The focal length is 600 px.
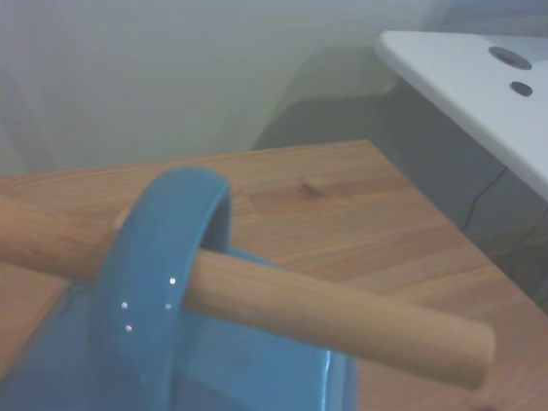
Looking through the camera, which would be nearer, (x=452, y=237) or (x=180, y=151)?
(x=452, y=237)

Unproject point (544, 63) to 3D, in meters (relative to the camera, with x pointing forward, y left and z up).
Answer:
(0.906, -0.400, 0.210)

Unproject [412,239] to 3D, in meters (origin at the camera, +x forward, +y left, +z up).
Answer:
(0.499, -0.114, -0.028)

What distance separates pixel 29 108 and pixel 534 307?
563 millimetres

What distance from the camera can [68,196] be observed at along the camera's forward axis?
41.8cm

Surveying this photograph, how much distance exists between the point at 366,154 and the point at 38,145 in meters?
0.406

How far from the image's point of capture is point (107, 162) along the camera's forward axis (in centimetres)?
80.3

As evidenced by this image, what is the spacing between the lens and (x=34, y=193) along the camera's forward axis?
0.411 m

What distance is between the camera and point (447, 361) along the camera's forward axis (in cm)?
7.9

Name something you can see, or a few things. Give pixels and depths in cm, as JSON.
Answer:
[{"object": "peg", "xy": [341, 317], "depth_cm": 8.0}]

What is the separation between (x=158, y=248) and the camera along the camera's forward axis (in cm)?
8.1

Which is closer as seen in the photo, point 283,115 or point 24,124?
point 24,124

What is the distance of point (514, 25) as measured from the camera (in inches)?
41.75

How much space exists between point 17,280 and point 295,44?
57.3 cm

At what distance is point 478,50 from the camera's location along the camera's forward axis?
865 mm

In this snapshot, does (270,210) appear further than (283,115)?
No

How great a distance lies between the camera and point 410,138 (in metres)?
1.129

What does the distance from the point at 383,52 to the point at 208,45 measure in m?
0.225
